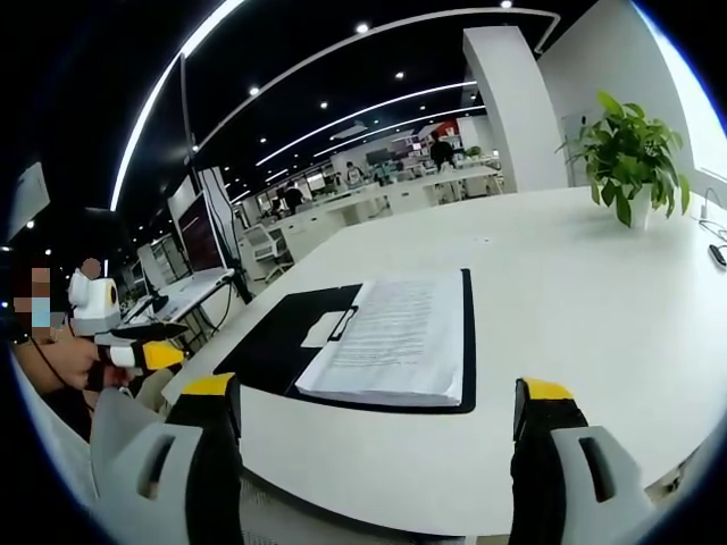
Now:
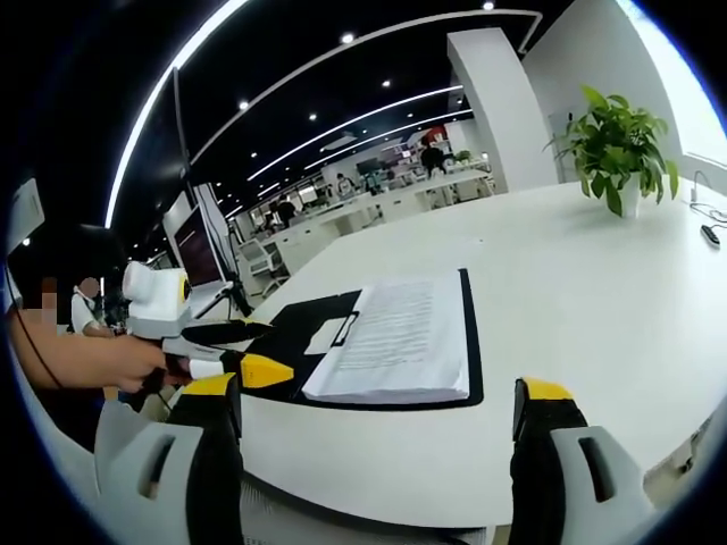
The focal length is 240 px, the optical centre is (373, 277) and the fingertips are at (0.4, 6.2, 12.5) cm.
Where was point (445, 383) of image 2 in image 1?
[438, 389]
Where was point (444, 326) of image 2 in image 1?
[442, 328]
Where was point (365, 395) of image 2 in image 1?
[357, 394]
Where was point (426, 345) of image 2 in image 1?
[422, 347]
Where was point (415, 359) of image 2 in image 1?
[409, 361]
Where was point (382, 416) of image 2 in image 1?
[375, 416]
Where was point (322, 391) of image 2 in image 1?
[315, 386]
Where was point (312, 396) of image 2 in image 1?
[306, 391]
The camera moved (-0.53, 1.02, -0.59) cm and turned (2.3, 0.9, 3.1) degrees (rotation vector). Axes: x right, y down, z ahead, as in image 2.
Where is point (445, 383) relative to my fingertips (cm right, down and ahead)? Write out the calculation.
Match in image 1: (438, 389)
Lens distortion: small
With the camera's turn undone = (438, 389) rotated by (-2.3, -0.9, -3.1) degrees = (442, 397)
Parallax in y = 397 − 383 = 14 px
Pixels from centre = 397 − 277 = 120 px
Depth = (focal length × move down − pixels from centre × move ahead) ÷ parallax = (240 × 1.02 − 120 × (-0.59)) ÷ 14 = (244.8 − (-70.8)) ÷ 14 = 315.6 ÷ 14 = 22.5 cm
Right of the camera ≈ 7.6 cm
Down from the camera ≈ 11.1 cm
Offset = (right, down, depth) − fingertips = (7.6, 11.1, 22.5) − (0.4, 6.2, 12.5) = (7.2, 4.9, 10.0) cm
Between the fingers? no
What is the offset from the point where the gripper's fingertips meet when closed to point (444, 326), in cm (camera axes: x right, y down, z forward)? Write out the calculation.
Match in image 1: (442, 328)
Lens distortion: small
With the camera's turn undone = (442, 328) rotated by (-2.3, -0.9, -3.1) degrees = (441, 334)
Parallax in y = 334 − 326 = 8 px, too small to triangulate
Depth ≈ 32.1 cm
Right of the camera ≈ 10.0 cm
Down from the camera ≈ 6.8 cm
Offset = (right, down, depth) − fingertips = (10.0, 6.8, 32.1) − (0.4, 6.2, 12.5) = (9.6, 0.6, 19.6) cm
Between the fingers? no
